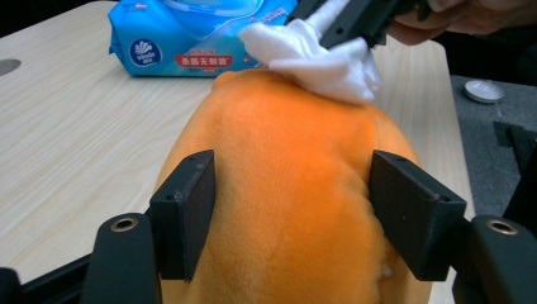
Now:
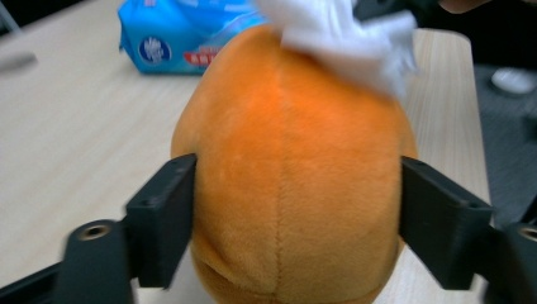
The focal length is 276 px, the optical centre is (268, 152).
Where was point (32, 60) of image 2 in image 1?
[15, 63]
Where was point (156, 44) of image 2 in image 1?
[147, 48]
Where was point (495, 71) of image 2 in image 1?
[468, 80]
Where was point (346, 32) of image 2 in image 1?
moved
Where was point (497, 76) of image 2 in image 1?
[469, 84]
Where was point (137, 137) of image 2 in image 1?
[129, 137]
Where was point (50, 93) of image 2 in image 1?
[36, 96]
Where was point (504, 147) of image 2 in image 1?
[480, 150]
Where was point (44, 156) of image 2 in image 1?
[33, 157]
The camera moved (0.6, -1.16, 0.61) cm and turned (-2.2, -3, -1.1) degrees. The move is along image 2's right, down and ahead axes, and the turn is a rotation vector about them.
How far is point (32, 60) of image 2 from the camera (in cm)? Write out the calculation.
In image 1: (15, 63)
Lens distortion: small
Without the rotation = (15, 63) rotated by (2.2, 3, 1.1) degrees = (39, 51)
Parallax in y = 51 - 60 = -9 px, too small to triangulate
Estimated depth ≈ 34.7 cm
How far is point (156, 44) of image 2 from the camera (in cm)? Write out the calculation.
In image 1: (147, 48)
Lens distortion: small
Without the rotation = (147, 48) rotated by (2.2, 3, 1.1) degrees = (164, 36)
Parallax in x = 164 - 156 = 8 px, too small to triangulate
Estimated depth ≈ 27.8 cm
